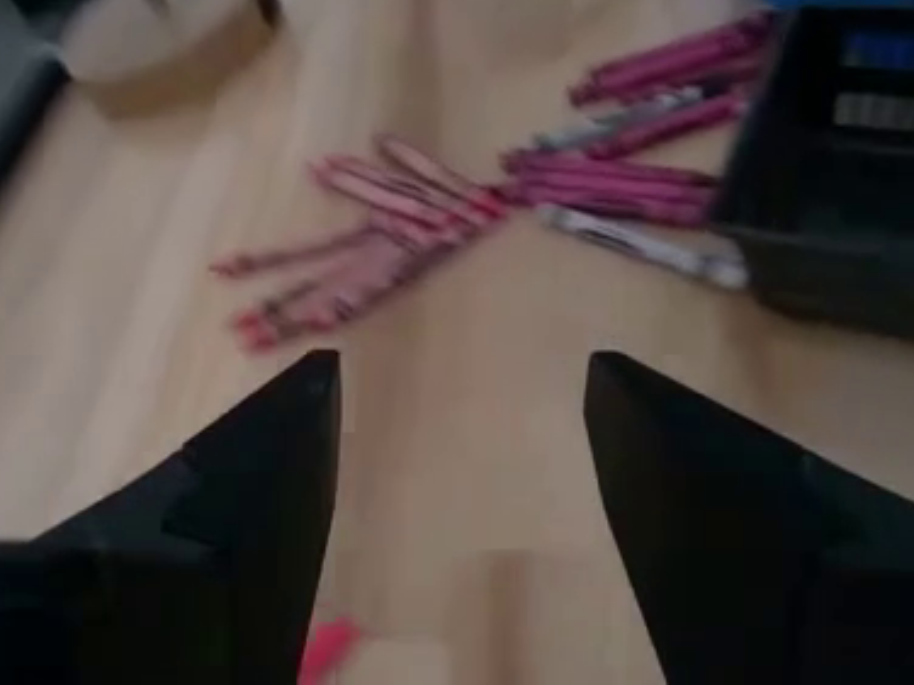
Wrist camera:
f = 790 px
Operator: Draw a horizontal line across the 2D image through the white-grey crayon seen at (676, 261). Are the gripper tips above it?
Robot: no
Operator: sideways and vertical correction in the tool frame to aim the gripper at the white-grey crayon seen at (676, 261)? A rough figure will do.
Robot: 9 centimetres right; 4 centimetres down
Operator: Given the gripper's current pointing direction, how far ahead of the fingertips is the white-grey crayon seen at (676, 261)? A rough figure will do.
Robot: 17 centimetres
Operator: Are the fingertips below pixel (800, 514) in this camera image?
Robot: no
